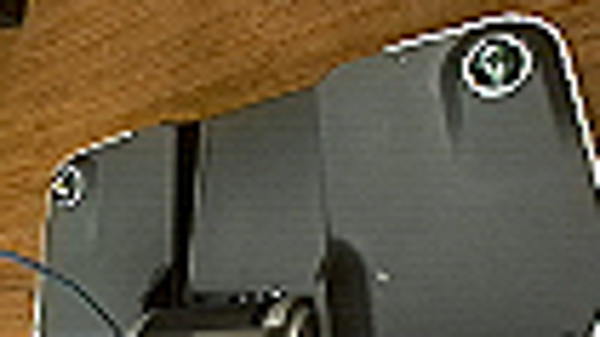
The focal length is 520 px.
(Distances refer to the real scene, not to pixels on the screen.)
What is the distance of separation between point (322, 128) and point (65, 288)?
0.392m

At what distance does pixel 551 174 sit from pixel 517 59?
0.344 ft

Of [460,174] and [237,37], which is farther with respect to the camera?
[237,37]

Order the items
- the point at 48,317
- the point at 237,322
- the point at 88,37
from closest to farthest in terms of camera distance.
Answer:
the point at 237,322 < the point at 48,317 < the point at 88,37

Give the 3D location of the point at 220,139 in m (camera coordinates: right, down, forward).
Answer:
(-0.103, -0.036, 0.659)

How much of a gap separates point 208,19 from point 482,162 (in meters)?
0.502

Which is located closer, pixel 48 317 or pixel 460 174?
pixel 460 174

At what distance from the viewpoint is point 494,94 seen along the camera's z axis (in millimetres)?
467

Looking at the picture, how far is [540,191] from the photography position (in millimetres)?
435

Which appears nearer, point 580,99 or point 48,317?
point 580,99

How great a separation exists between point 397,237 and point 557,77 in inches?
7.53

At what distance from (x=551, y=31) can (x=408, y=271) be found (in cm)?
24.3

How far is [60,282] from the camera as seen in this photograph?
0.641 meters

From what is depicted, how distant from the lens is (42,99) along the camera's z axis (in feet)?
3.132

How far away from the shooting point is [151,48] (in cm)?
83.8

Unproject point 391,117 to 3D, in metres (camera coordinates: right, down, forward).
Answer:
(0.087, -0.049, 0.505)

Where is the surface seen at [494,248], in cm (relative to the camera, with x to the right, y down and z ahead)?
(16.2, 6.8, 44.0)

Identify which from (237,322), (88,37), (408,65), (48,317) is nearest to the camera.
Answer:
(237,322)

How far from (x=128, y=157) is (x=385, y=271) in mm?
369

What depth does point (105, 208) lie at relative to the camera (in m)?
0.650

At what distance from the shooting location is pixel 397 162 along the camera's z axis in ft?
1.606

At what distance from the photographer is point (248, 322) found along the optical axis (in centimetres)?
41.3

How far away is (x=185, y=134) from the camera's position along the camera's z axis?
0.653 metres
